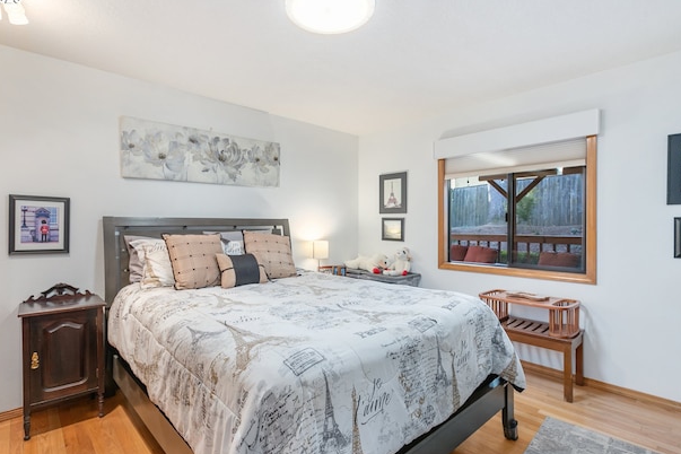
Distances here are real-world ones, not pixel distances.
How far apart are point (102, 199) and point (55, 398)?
1377mm

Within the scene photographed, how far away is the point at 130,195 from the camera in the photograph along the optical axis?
112 inches

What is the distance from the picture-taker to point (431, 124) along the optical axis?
3.95 m

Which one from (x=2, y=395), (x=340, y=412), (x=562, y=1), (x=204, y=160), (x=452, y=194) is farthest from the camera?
(x=452, y=194)

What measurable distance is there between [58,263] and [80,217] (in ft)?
1.17

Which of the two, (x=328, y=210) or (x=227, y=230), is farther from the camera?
(x=328, y=210)

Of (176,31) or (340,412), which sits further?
(176,31)

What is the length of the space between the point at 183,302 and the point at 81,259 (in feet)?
3.82

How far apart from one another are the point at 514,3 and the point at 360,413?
2136 mm

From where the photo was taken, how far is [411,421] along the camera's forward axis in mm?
1484

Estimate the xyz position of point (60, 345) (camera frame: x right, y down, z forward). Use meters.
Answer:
(-1.75, 0.74, 2.21)

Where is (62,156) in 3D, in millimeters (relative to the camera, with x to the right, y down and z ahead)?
(-1993, -506, 2551)

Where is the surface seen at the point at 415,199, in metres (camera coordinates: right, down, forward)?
(0.84, -0.31, 4.11)

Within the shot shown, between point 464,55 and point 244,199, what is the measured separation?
2272 millimetres

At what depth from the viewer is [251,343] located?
4.55 ft

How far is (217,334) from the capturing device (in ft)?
4.98

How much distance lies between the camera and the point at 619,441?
2165 millimetres

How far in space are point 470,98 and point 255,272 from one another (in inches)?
98.8

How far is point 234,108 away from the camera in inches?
137

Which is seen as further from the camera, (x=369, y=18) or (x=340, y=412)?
(x=369, y=18)

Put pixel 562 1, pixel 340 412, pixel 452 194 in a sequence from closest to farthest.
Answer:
1. pixel 340 412
2. pixel 562 1
3. pixel 452 194

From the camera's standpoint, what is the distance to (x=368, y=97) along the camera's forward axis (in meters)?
3.34

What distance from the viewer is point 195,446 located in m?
1.34
